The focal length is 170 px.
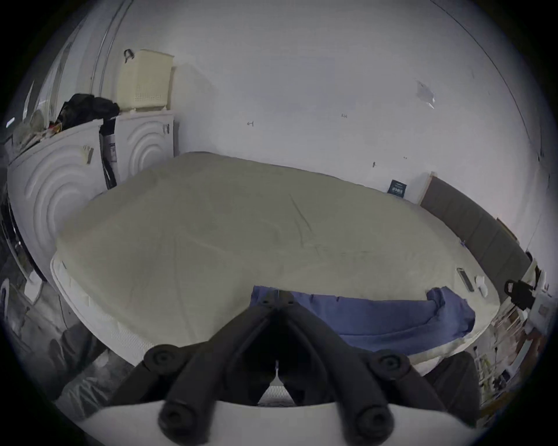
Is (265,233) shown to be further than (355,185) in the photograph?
No

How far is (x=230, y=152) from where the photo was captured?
1.15m

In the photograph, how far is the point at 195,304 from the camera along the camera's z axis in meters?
0.24

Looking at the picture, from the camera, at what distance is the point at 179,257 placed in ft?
1.01

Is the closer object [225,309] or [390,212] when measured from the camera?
[225,309]

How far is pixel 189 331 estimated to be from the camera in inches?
7.71

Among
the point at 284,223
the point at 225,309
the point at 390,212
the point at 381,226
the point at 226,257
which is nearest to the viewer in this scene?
the point at 225,309

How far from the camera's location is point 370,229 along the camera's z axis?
22.15 inches

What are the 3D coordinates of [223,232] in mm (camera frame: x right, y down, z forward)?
(-142, 23, 401)

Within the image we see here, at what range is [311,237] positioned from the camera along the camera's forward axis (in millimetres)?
454

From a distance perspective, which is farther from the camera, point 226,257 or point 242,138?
point 242,138

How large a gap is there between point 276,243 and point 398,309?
1.062 feet

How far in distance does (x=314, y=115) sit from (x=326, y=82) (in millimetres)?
270

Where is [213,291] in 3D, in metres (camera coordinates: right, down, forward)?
(-0.119, 0.122, 0.267)

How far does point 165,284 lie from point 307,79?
1308mm

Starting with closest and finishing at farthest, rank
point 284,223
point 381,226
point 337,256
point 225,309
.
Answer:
point 225,309
point 337,256
point 284,223
point 381,226

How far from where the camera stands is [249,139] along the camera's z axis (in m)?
1.10

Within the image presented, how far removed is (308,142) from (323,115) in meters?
0.23

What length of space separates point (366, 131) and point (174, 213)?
4.199ft

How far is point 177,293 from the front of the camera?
24.2 cm

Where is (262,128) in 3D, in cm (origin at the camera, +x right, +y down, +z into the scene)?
(-12.3, -67.9, 105.0)

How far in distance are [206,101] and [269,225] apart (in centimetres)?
117.0

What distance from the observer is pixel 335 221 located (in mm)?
557
